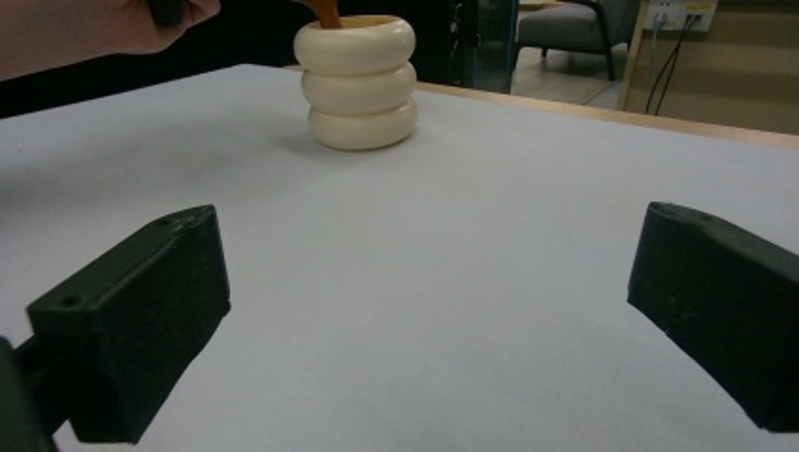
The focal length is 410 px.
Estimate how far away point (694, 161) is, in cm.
31.0
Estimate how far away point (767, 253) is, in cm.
6.6
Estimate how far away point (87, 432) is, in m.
0.060
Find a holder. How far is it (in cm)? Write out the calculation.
Location: (360, 85)
Endpoints: (302, 75), (415, 75)
Span in pixels = 415 - 302 = 113 px
Actual span: about 9.7 cm
Depth = focal length * actual span / span in pixels = 410 * 9.7 / 113 = 35.2 cm
